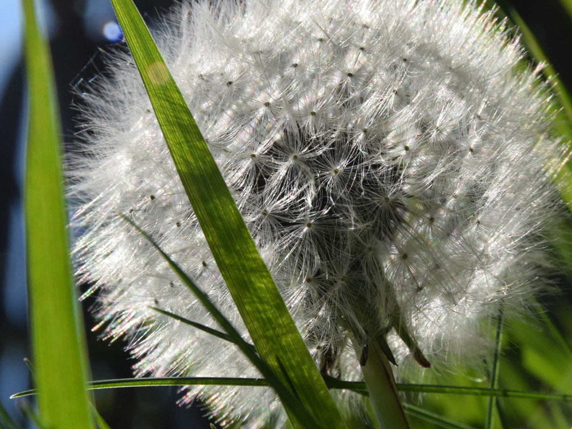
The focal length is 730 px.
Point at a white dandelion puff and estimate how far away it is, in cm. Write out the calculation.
Position in the image: (323, 173)
Opposite edges: (77, 240), (549, 114)
Size in pixels = √((549 - 77)² + (240 - 114)²) = 489 px
Actual size ≈ 5.0 cm
Distance = focal length × actual size / size in pixels = 730 × 5.0 / 489 = 7.5 cm
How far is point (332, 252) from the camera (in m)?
0.072
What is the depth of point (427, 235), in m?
0.072
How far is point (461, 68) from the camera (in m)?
0.077
